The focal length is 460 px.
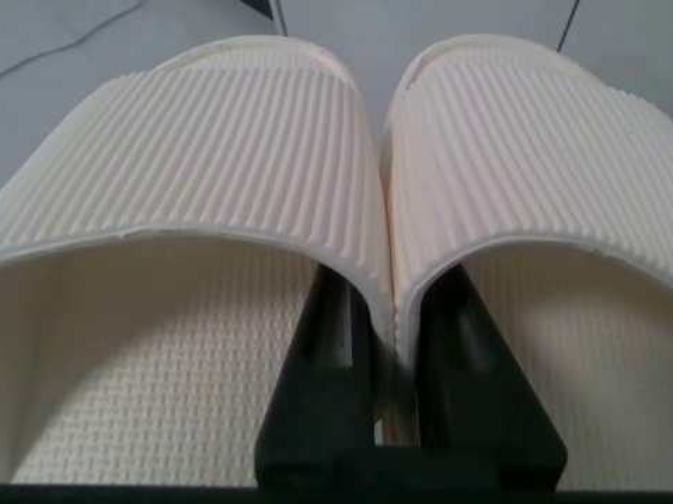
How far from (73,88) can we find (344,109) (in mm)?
1053

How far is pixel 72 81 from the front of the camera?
989 millimetres

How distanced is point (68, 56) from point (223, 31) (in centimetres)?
35.6

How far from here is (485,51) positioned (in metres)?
0.170

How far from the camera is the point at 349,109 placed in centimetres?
13.7

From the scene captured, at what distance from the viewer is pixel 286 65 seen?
16.7cm

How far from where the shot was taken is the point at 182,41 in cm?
99.1

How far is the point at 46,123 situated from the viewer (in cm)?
95.0

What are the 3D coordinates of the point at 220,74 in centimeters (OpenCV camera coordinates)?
(-3.5, -5.4, 14.1)

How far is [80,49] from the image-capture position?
1.030m

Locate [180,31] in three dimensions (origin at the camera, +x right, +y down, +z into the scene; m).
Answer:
(-0.340, -0.480, 1.002)

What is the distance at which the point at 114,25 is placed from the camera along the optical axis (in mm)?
1047

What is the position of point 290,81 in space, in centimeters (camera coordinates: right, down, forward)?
(-1.4, -5.3, 14.2)

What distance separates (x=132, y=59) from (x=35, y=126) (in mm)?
239

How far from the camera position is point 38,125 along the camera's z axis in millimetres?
948
